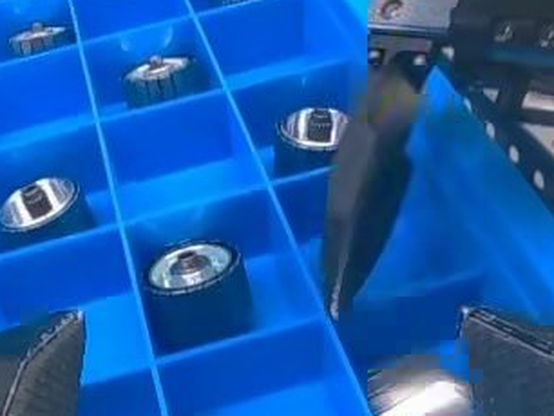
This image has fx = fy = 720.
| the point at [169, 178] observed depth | 288 millimeters |
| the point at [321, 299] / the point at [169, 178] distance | 99 millimeters |
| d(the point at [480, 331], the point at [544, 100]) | 115 millimeters |
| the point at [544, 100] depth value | 198 millimeters |
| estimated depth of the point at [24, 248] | 233 millimeters |
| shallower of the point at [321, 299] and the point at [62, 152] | The point at [321, 299] |
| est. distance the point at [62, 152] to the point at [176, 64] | 66 millimeters |
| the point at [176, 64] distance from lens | 307 millimeters |
